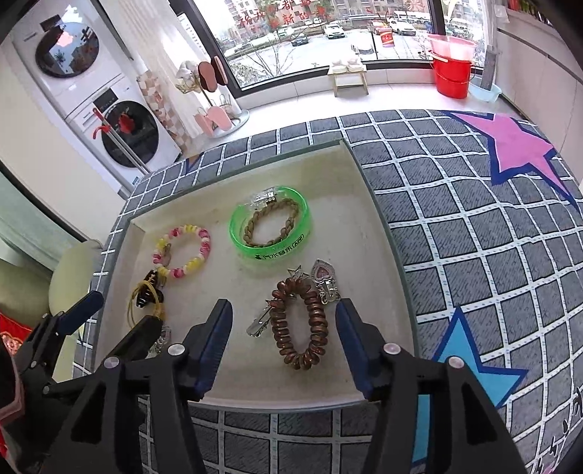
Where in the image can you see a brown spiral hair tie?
(300, 324)

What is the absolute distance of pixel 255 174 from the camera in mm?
228

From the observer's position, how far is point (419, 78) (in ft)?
4.222

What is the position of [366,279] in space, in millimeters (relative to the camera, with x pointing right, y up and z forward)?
(55, -30, 161)

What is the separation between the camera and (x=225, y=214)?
0.240 m

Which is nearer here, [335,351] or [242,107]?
[335,351]

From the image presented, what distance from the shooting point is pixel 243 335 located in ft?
0.532

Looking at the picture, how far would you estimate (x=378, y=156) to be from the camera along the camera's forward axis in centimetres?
22.7

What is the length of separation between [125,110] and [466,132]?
1.726m

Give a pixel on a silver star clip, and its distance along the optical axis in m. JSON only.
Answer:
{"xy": [264, 321], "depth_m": 0.162}

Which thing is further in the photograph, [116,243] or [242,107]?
[242,107]

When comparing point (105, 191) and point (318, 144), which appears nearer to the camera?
point (318, 144)

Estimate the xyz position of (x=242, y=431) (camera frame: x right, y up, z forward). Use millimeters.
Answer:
(-34, -140, 121)

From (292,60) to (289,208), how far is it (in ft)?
6.055

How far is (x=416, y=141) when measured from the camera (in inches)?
8.84

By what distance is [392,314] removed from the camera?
141 millimetres

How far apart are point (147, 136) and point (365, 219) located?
1.693 meters

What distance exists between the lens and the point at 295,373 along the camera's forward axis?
5.40 inches

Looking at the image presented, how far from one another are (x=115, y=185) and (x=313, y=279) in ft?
4.816
